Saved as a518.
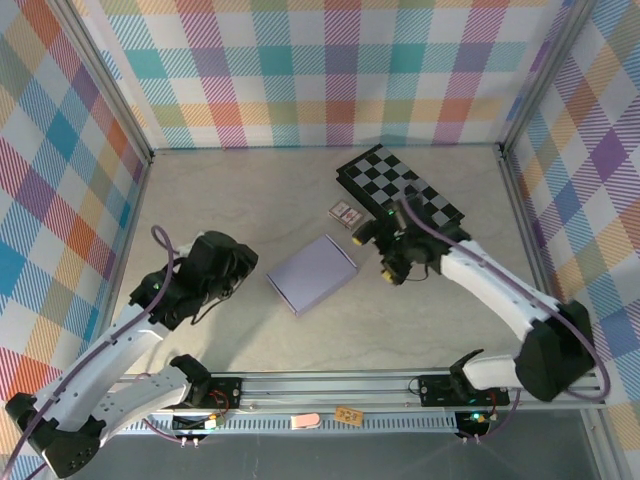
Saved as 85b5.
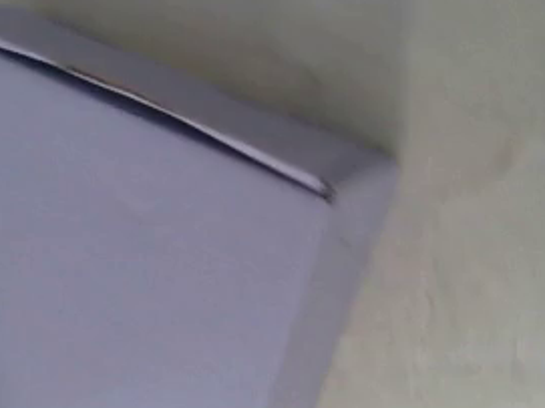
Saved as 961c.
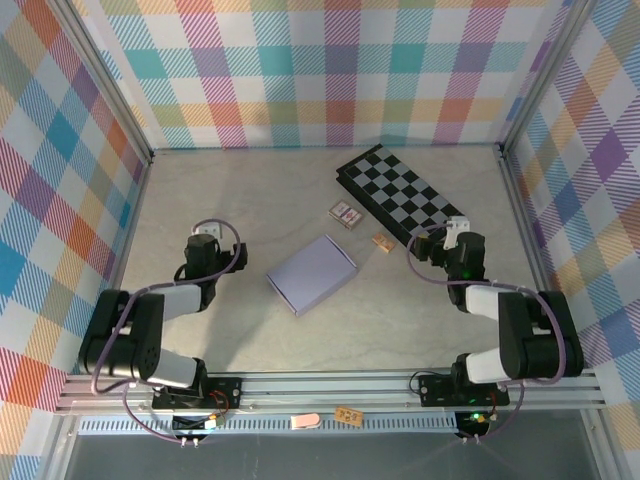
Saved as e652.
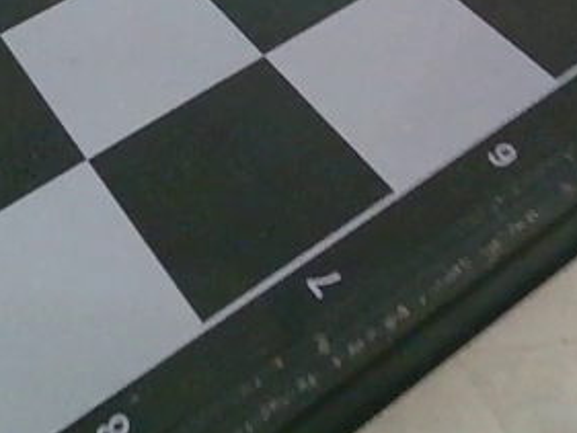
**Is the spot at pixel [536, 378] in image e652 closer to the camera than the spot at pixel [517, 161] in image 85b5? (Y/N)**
Y

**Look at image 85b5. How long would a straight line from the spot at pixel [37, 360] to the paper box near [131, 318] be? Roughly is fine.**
2 inches

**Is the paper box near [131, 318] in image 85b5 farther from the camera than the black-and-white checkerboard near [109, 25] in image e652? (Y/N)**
Y

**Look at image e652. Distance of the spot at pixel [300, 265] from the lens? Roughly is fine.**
5 inches

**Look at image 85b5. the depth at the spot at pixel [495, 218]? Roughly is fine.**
8 inches

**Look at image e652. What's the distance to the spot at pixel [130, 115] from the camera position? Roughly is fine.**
6 inches

